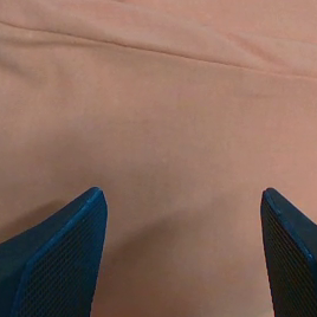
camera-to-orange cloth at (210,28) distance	187 millimetres.
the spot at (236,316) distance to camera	182 millimetres.
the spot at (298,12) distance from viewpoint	203 millimetres.
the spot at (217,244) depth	182 millimetres.
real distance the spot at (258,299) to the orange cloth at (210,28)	112 millimetres.
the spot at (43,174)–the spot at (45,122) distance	18 millimetres.
